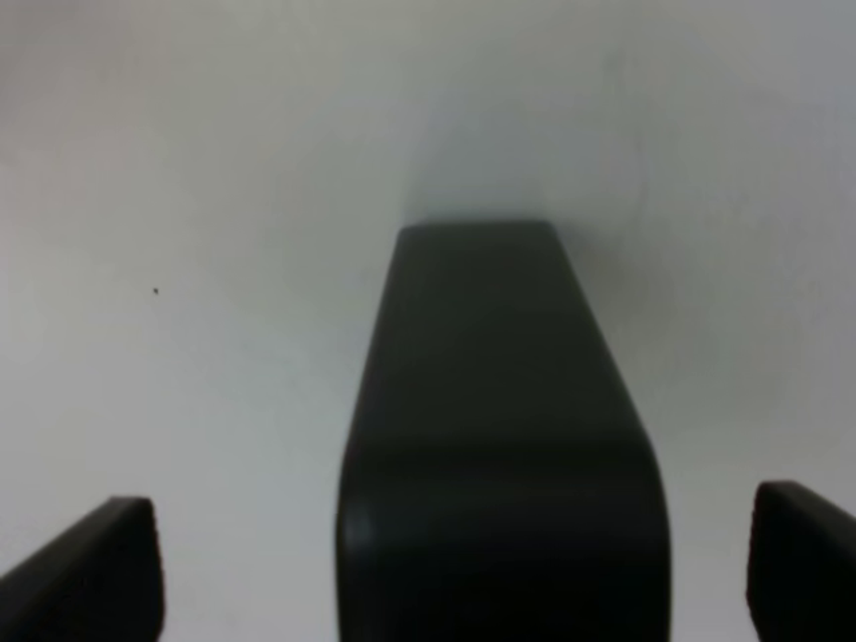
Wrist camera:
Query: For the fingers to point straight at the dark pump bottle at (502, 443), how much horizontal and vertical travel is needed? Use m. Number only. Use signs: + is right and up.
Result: [+0.003, +0.031]
